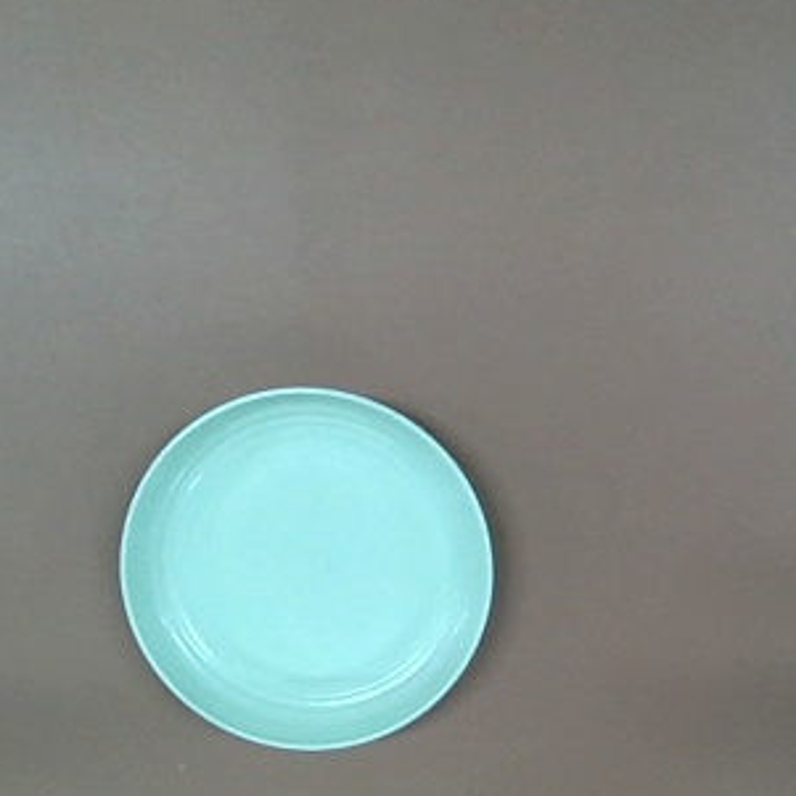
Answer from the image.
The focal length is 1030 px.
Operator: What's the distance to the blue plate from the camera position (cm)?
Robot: Approx. 56.4 cm
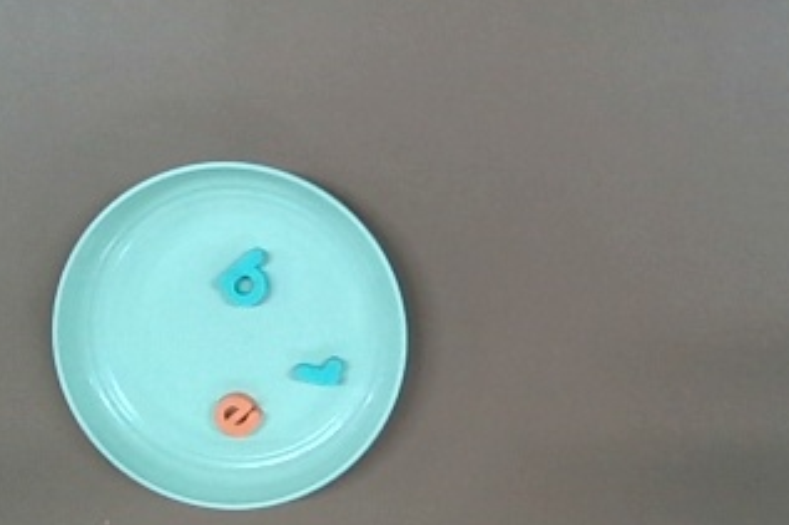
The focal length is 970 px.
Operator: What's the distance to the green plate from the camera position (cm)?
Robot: Approx. 55.7 cm
